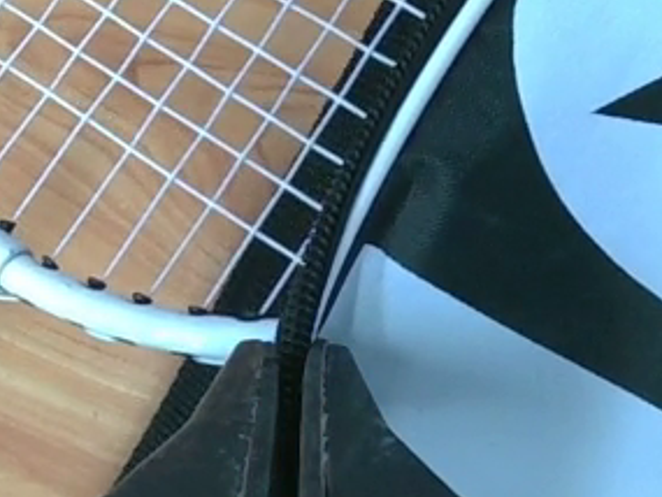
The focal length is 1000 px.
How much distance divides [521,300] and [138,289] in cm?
11.2

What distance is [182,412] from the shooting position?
25.7 centimetres

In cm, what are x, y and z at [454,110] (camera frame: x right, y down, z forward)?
(2.4, -2.7, 19.8)

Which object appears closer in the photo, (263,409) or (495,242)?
(263,409)

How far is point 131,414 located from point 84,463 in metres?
0.02

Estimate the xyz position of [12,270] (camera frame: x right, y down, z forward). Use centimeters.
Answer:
(-5.2, 0.4, 16.0)

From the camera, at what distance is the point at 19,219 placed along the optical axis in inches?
10.82

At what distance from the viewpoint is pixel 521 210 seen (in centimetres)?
20.0

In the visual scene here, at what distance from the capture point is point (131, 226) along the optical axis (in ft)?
0.88

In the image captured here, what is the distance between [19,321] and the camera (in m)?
0.28

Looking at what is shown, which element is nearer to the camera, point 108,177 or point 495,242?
point 495,242

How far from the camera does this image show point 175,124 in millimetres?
266

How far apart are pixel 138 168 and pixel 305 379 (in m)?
0.15

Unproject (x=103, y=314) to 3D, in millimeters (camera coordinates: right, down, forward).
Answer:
(-36, 11, 157)

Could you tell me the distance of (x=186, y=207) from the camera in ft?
0.87

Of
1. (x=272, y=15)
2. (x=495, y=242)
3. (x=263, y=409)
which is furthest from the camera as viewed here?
(x=272, y=15)

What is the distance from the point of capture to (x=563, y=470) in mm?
198

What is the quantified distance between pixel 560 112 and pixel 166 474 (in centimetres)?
13.2

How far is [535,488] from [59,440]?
0.450 feet

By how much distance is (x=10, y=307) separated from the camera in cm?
27.5

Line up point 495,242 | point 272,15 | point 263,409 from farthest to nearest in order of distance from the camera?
1. point 272,15
2. point 495,242
3. point 263,409

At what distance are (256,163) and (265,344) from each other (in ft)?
0.41
